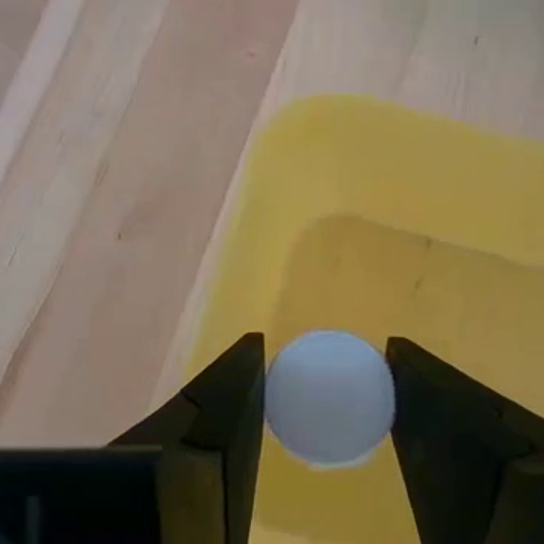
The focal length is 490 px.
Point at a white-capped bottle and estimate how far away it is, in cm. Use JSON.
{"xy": [327, 396], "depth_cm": 9.5}
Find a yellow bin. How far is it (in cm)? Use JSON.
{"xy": [510, 182], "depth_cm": 17.7}
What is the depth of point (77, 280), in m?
0.177
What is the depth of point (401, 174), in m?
0.179
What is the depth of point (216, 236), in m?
0.178
